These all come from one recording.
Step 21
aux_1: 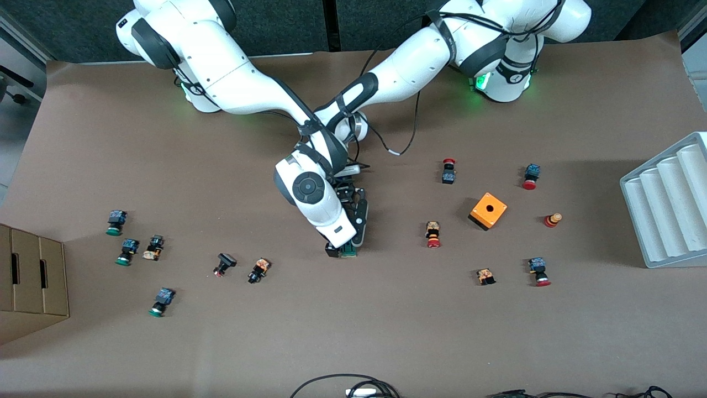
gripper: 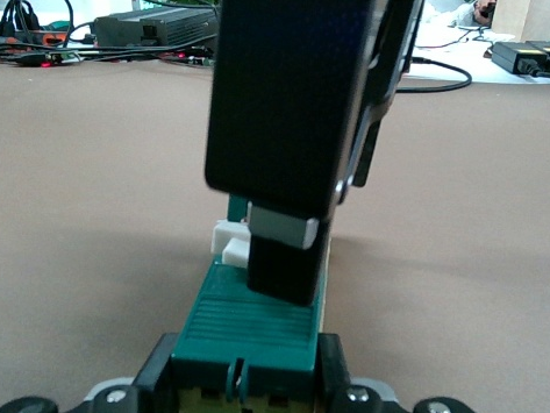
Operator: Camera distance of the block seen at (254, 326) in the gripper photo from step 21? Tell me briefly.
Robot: I'd say 5.6 inches.
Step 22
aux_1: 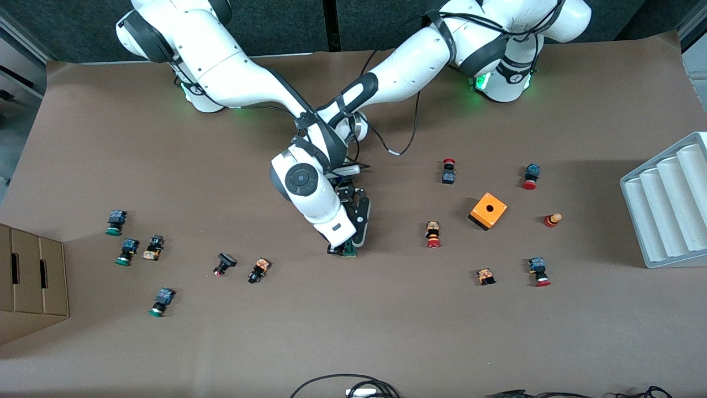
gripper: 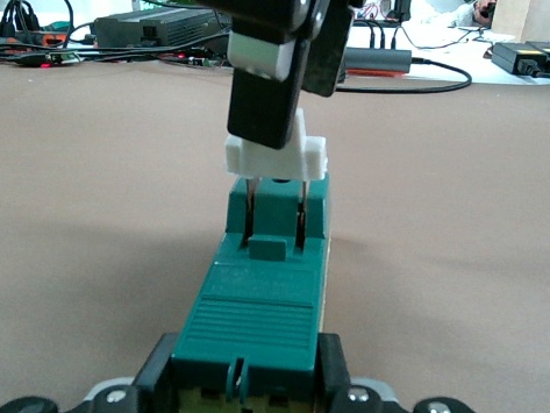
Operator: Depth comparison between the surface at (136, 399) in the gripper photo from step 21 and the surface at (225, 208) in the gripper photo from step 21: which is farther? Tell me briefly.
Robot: The surface at (225, 208) in the gripper photo from step 21 lies farther out.
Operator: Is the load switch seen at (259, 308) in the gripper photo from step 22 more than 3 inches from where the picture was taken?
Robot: Yes
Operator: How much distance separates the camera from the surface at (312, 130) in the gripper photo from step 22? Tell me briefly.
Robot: It's about 15.8 inches away.
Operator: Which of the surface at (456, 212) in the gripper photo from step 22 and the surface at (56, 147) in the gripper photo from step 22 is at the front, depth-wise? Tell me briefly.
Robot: It looks like the surface at (456, 212) in the gripper photo from step 22 is nearer.
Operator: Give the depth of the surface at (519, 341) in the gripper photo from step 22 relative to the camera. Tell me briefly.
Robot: About 7.0 inches.
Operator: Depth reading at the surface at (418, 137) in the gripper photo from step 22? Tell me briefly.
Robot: Roughly 15.2 inches from the viewpoint.
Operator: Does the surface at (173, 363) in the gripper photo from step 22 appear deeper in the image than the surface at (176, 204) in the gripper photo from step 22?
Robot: No
